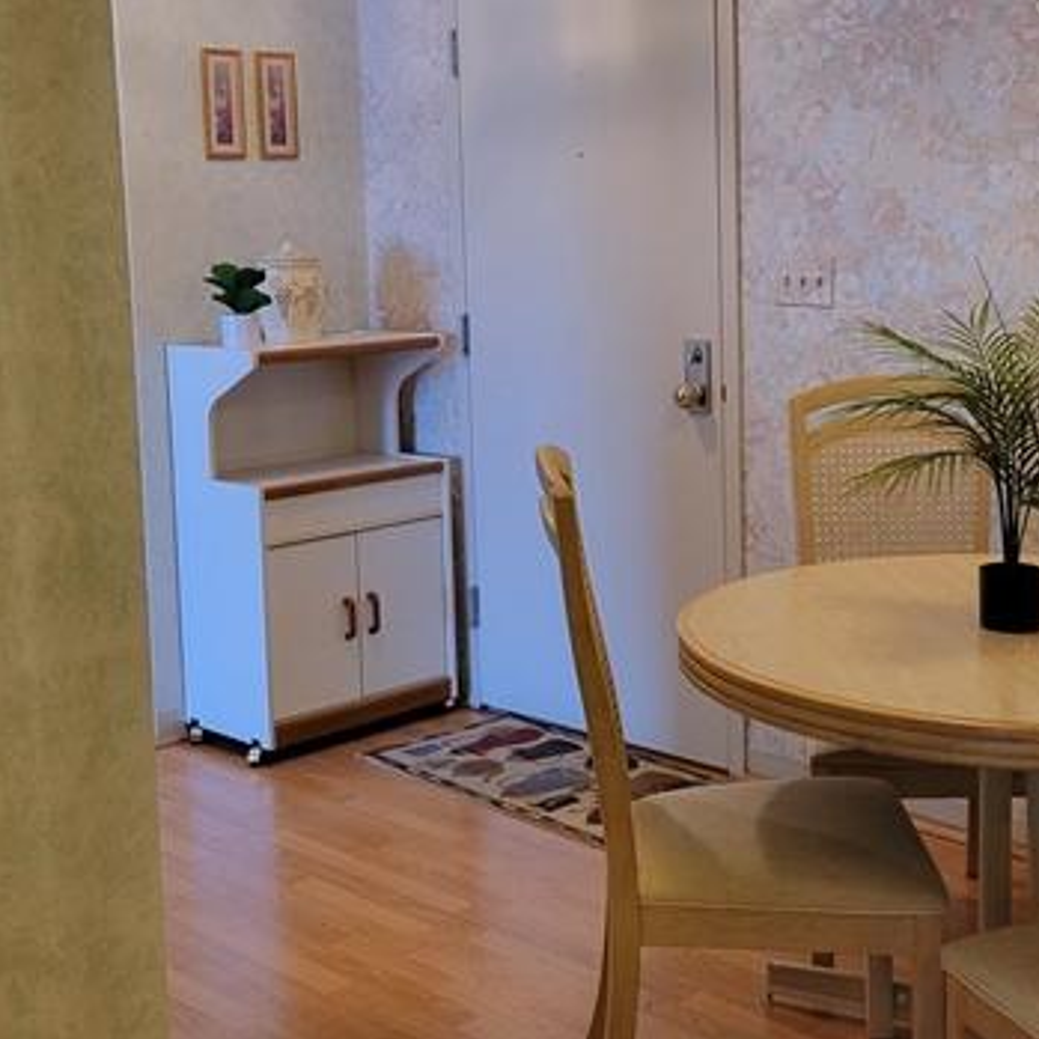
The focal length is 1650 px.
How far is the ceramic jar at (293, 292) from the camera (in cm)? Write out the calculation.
Edges: (292, 242), (291, 343)
Real span: about 27.4 cm
Span in the image = sqrt((292 - 291)^2 + (343 - 242)^2) = 101 px
Distance = focal length * real span / span in the image = 1650 * 27.4 / 101 = 447.6 cm
